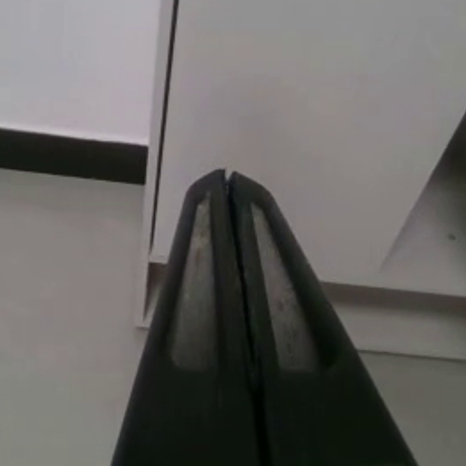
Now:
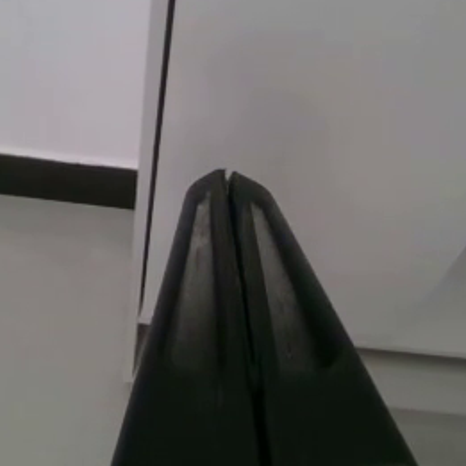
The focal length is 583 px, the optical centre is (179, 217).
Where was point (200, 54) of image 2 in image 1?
[210, 7]
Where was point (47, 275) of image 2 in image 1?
[65, 240]
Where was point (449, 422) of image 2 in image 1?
[429, 368]
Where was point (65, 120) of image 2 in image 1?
[82, 100]
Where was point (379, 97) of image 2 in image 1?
[353, 44]
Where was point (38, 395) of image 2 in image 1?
[59, 340]
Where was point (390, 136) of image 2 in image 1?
[363, 79]
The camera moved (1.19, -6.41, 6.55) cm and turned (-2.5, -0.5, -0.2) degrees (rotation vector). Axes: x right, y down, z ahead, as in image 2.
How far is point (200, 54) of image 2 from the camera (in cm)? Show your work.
In image 1: (210, 7)
Lens distortion: small
Without the rotation = (210, 7) rotated by (2.5, 0.5, 0.2) degrees = (216, -22)
Parallax in y = -22 − 54 = -76 px
Pixels from centre = -22 − 217 = -239 px
Depth = (focal length × move down − pixels from centre × move ahead) / parallax = (583 × (-6.41) − (-239) × 6.55) / (-76) = (-3737.03 − (-1565.45)) / (-76) = -2171.58 / (-76) = 28.6 cm
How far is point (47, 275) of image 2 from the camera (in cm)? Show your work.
In image 1: (65, 240)
Lens distortion: small
Without the rotation = (65, 240) rotated by (2.5, 0.5, 0.2) degrees = (70, 214)
Parallax in y = 214 − 275 = -61 px
Pixels from centre = 214 − 217 = -3 px
Depth = (focal length × move down − pixels from centre × move ahead) / parallax = (583 × (-6.41) − (-3) × 6.55) / (-61) = (-3737.03 − (-19.65)) / (-61) = -3717.38 / (-61) = 60.9 cm
